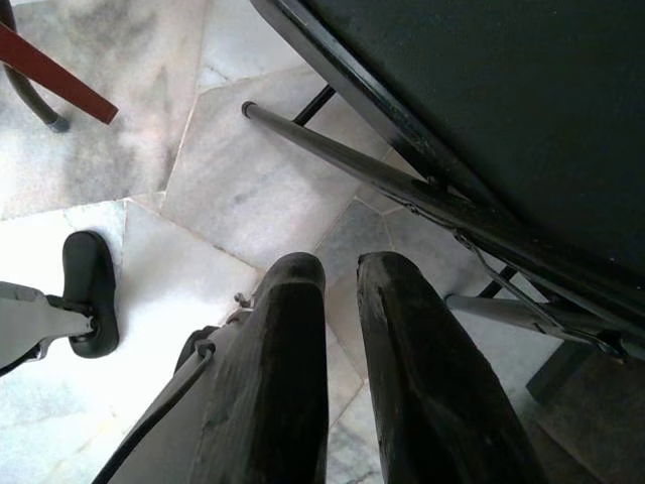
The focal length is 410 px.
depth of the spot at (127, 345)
about 0.647 m
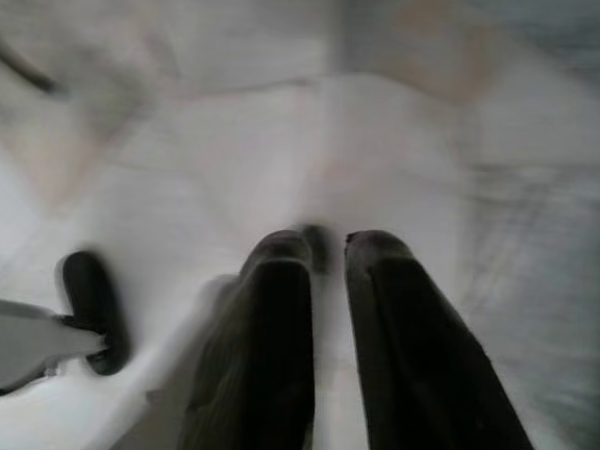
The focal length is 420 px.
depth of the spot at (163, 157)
about 0.622 m
